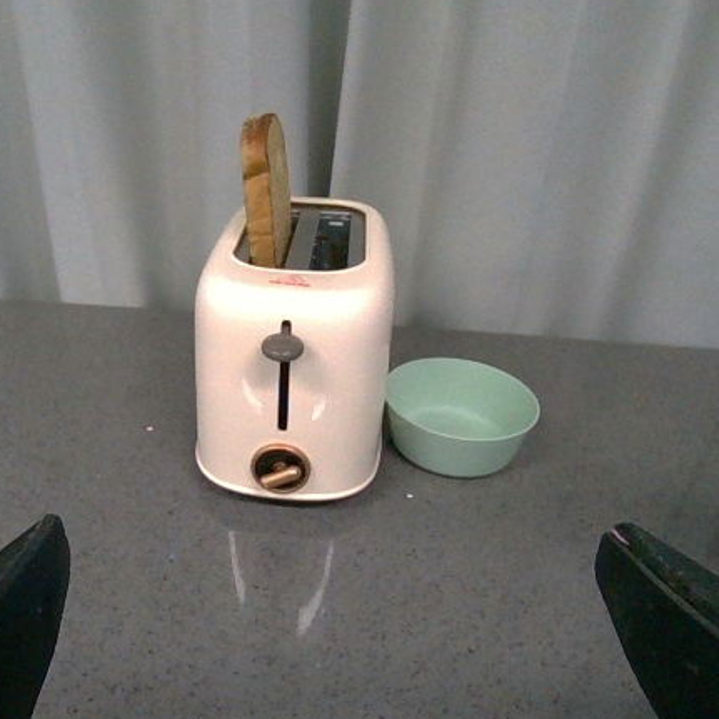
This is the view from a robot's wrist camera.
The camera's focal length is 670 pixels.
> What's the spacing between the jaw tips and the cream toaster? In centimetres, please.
around 27.9 centimeters
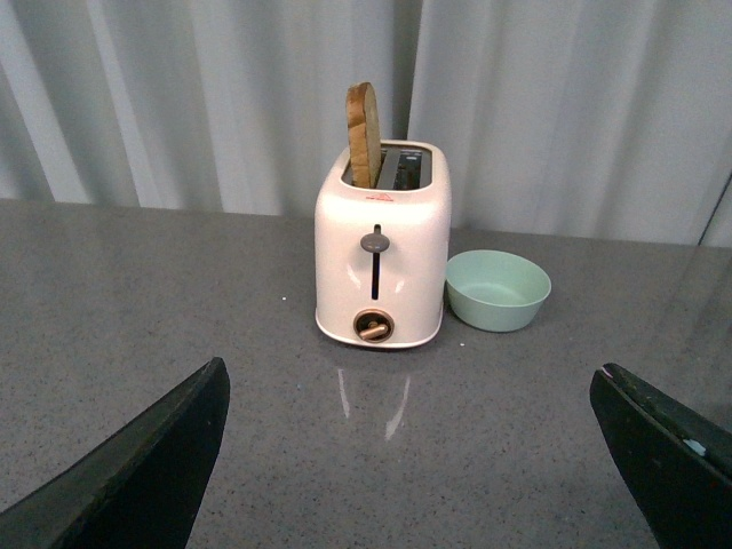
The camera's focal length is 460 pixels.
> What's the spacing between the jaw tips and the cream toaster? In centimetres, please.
around 28.0 centimeters
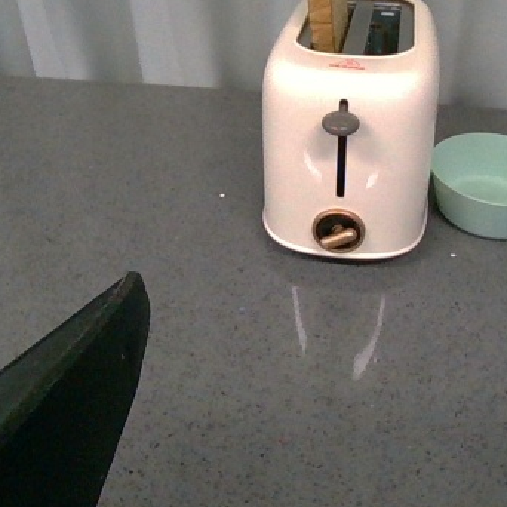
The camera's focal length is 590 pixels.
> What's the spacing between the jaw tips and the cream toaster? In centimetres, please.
around 28.2 centimeters
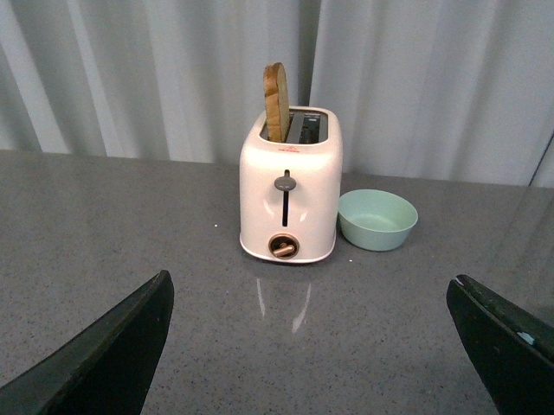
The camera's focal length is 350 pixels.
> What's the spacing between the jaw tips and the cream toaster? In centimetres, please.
around 27.7 centimeters
